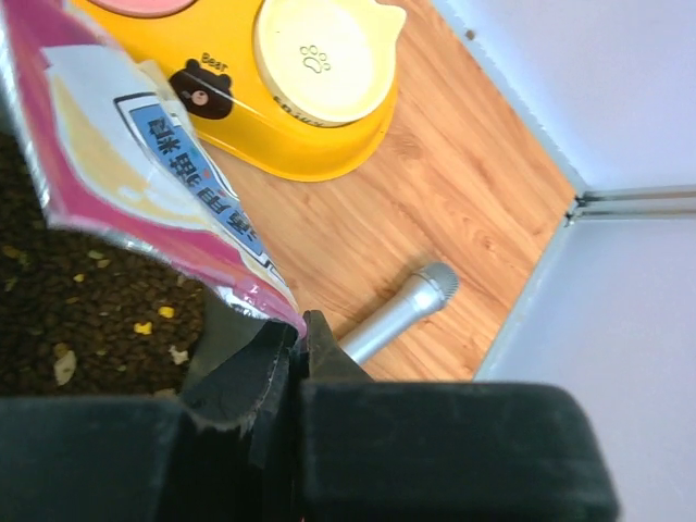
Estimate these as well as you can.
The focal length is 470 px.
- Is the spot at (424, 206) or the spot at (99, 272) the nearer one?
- the spot at (99, 272)
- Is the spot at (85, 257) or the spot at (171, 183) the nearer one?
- the spot at (171, 183)
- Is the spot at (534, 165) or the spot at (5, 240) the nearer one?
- the spot at (5, 240)
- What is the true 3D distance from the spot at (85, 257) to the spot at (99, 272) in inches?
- approximately 0.5 inches
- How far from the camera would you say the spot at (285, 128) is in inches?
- approximately 15.5 inches
